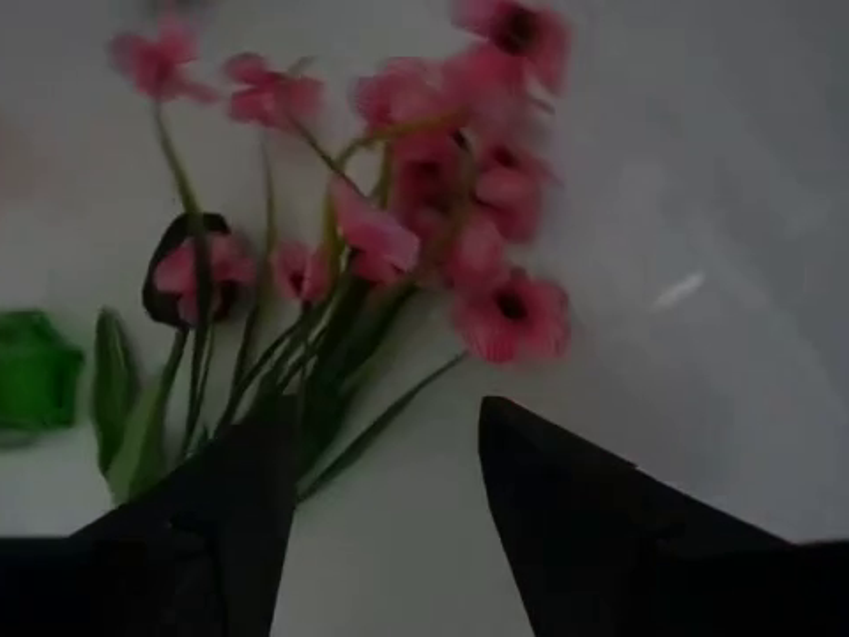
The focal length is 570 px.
Q: Jaw opening for the bloom at (512, 319)?
A) 1.9 cm
B) 1.0 cm
C) 3.8 cm
D) 0.5 cm
A: C) 3.8 cm
Q: To pick up the green leaf at (115, 368), how wide is it across?
A: 1.8 cm.
Q: What would the green leaf at (115, 368) measure tip to tip?
A) 2.1 cm
B) 1.2 cm
C) 6.2 cm
D) 3.6 cm
A: C) 6.2 cm
Q: Okay, the green leaf at (115, 368) versus the bloom at (512, 319): which one's closer to the camera?
A) the green leaf
B) the bloom
A: B) the bloom
